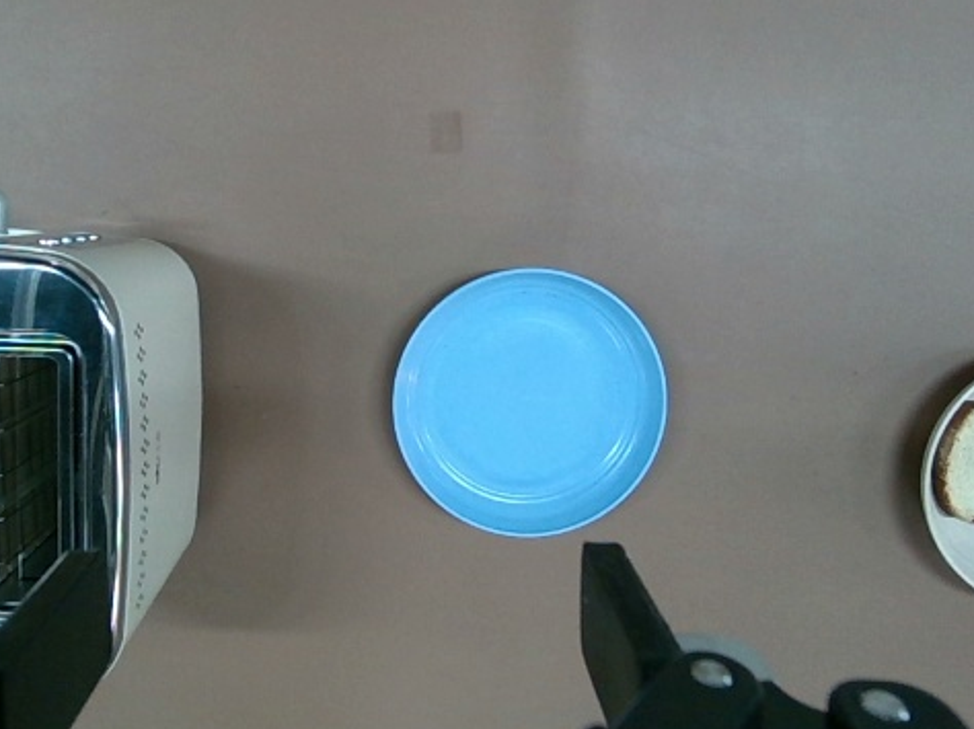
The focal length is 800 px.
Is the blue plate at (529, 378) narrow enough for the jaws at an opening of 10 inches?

Yes

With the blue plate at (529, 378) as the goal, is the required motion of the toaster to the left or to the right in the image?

Right

